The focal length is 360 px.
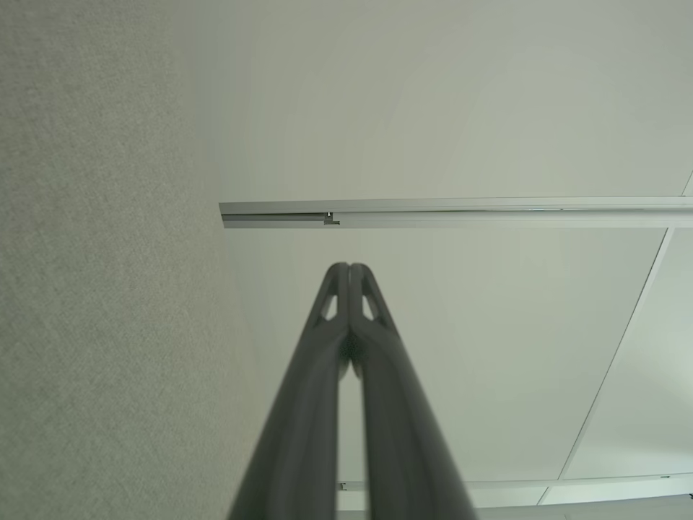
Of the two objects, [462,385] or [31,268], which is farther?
[462,385]

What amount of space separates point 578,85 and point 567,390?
0.843m

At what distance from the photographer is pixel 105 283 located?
22.8 centimetres

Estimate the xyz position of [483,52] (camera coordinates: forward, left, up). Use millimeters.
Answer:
(603, -242, 368)

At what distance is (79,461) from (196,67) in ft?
2.073

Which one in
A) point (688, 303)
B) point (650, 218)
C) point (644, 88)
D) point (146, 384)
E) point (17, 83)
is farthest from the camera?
point (688, 303)

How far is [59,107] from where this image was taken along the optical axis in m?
0.194

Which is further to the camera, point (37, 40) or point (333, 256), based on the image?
point (333, 256)

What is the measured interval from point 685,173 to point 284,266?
2.938ft

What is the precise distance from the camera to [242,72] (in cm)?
63.1

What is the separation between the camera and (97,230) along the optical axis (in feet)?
0.728

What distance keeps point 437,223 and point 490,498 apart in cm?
118.5

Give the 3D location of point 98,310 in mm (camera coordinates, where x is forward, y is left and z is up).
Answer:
(221, 154, -31)

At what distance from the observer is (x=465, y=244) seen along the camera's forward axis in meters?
0.798

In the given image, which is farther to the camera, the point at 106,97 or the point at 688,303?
the point at 688,303

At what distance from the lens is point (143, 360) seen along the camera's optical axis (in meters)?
0.263

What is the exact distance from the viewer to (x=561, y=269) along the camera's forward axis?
2.710 ft

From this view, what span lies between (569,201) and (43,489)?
0.875 metres

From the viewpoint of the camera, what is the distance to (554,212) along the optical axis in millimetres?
756

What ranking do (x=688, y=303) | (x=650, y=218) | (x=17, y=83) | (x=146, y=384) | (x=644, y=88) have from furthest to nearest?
(x=688, y=303)
(x=650, y=218)
(x=644, y=88)
(x=146, y=384)
(x=17, y=83)

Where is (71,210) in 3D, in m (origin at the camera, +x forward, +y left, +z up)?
(0.203, 0.158, 0.028)

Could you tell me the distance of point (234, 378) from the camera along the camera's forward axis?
1.453 feet

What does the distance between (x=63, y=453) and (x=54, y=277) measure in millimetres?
96
